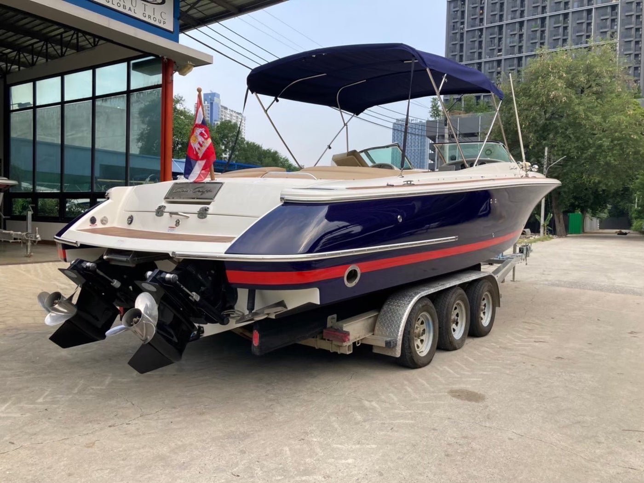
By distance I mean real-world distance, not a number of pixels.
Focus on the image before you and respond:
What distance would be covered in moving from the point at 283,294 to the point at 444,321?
2025 mm

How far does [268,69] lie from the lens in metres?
6.06

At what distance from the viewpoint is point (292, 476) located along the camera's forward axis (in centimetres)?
270

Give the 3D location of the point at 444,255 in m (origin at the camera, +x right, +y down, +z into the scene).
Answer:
(1.13, 0.13, 4.87)

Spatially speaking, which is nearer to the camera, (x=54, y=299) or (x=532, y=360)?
(x=54, y=299)

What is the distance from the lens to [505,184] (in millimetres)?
5781

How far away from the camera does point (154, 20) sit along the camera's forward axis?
10.5m

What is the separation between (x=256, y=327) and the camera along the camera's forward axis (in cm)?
366

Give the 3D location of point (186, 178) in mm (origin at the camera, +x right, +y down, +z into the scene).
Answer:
(-1147, -532, 4469)

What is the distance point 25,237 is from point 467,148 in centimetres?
882

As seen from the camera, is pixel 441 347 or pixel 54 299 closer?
pixel 54 299

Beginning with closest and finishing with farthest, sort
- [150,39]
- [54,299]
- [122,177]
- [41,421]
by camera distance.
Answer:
1. [41,421]
2. [54,299]
3. [150,39]
4. [122,177]

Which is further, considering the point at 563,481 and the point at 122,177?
the point at 122,177

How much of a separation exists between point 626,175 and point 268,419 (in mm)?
27291

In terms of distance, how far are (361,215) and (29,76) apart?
549 inches

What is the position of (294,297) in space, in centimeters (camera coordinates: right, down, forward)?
(-18, 38, 353)

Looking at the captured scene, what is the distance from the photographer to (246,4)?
12062 millimetres

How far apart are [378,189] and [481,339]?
2.61 metres

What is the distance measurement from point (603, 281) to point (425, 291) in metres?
7.18

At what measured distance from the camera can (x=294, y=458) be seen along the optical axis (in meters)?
2.89

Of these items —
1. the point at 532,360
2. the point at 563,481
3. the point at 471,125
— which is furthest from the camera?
the point at 471,125

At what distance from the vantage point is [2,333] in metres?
5.43

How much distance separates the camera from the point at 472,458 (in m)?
2.93
